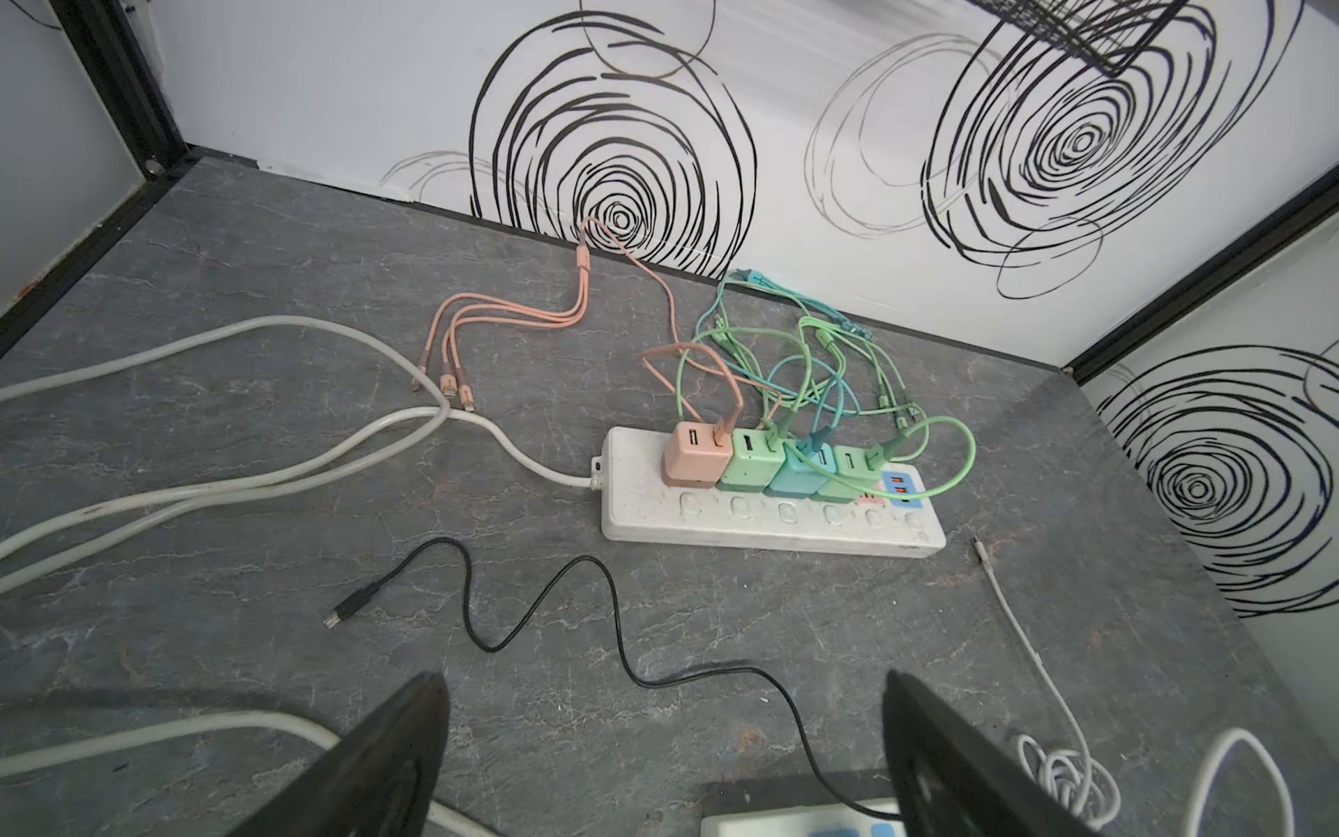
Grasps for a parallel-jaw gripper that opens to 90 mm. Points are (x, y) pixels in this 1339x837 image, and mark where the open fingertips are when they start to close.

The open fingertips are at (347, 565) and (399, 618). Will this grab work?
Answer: Yes

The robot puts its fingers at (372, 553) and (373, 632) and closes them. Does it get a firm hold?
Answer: No

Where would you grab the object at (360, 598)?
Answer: [[338, 571], [378, 641]]

